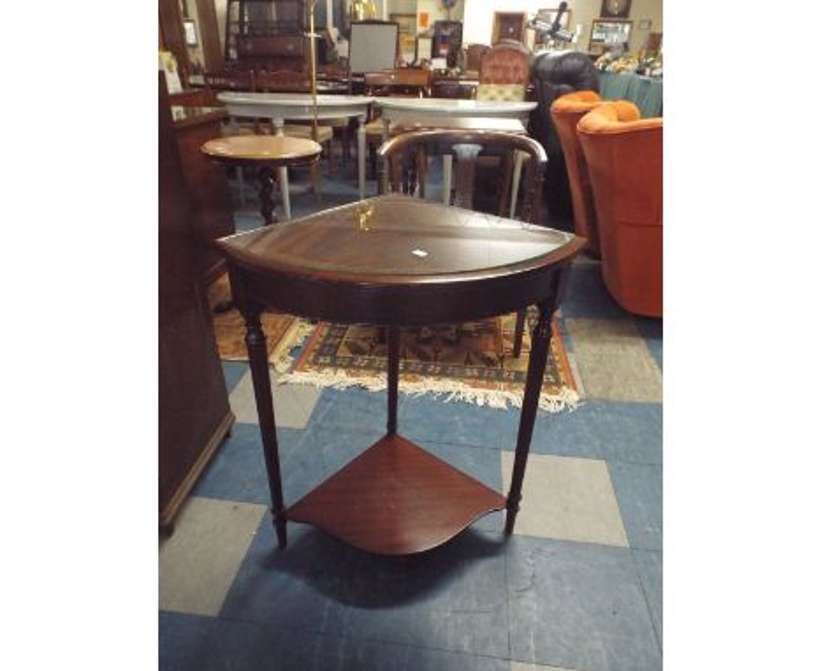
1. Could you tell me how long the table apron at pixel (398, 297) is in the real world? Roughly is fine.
In the real world, the longest dimension of the table apron at pixel (398, 297) is about 55 cm.
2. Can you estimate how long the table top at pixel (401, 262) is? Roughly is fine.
Measured end to end, the table top at pixel (401, 262) is approximately 63 cm.
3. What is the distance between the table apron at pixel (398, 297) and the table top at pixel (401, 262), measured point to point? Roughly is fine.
The 3D distance between the table apron at pixel (398, 297) and the table top at pixel (401, 262) comes to 8 cm.
